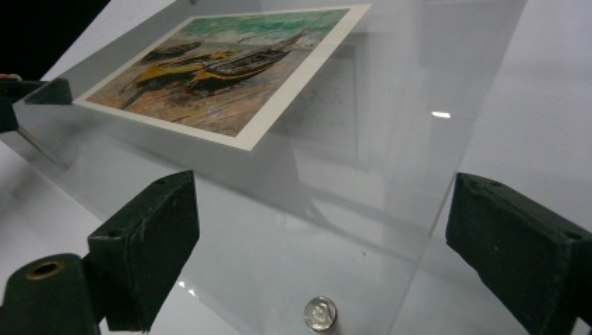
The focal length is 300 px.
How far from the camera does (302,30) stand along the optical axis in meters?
0.186

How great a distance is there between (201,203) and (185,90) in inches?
2.76

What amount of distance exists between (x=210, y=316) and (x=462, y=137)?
152 mm

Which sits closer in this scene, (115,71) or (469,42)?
(469,42)

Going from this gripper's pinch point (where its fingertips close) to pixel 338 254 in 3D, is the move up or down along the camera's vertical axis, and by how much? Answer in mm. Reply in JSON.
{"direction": "down", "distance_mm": 34}

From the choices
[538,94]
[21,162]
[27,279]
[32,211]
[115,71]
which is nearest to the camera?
[27,279]

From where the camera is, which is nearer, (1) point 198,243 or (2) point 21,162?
(1) point 198,243

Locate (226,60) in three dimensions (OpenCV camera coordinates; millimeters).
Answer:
(-43, -66, 188)

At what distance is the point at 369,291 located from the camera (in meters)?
0.128

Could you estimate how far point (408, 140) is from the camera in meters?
0.154

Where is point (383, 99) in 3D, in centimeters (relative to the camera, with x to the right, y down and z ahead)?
(5.0, -3.8, 17.2)

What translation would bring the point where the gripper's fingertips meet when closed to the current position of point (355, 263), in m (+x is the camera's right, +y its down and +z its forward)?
(0.018, 0.036, 0.023)

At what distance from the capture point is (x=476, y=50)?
0.162 meters

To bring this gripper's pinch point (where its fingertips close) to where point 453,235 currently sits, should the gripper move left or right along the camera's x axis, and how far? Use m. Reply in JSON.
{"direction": "right", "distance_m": 0.040}

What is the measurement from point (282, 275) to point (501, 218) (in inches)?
3.97

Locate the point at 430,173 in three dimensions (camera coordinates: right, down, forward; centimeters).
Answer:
(6.3, 0.3, 14.1)

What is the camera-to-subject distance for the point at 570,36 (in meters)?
0.144

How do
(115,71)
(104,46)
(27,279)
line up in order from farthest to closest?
(104,46) > (115,71) > (27,279)

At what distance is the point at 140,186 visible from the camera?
0.743 ft

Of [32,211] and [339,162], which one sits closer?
[339,162]

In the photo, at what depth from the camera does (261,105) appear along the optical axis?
14.4cm

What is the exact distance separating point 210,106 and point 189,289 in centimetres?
10.0

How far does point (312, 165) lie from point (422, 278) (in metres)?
0.079

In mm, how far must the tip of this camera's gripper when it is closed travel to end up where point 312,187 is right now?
52

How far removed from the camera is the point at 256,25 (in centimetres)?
21.3

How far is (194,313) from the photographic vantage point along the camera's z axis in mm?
157

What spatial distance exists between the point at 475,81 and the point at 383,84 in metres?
0.047
